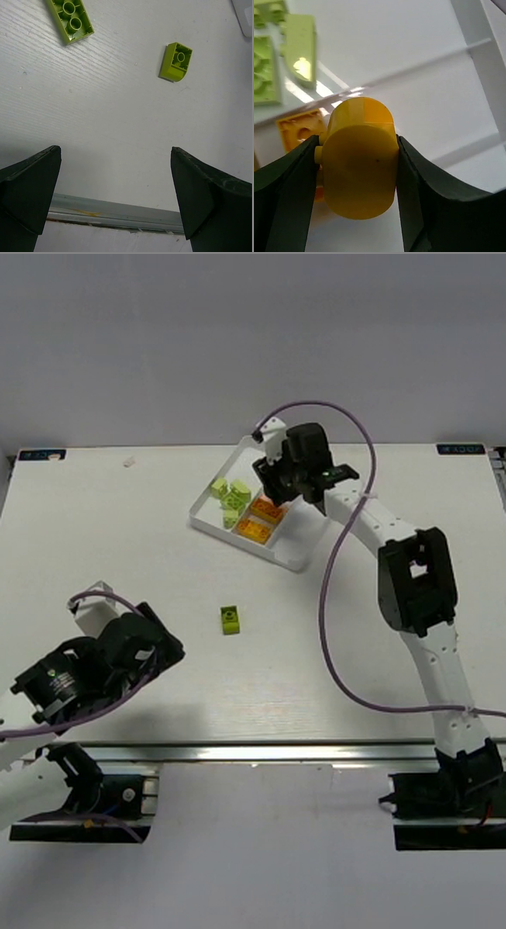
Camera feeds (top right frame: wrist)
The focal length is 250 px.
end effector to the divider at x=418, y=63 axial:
8.8 centimetres.
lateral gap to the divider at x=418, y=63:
Right 4.9 centimetres.
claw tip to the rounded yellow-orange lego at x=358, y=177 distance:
3.1 centimetres.
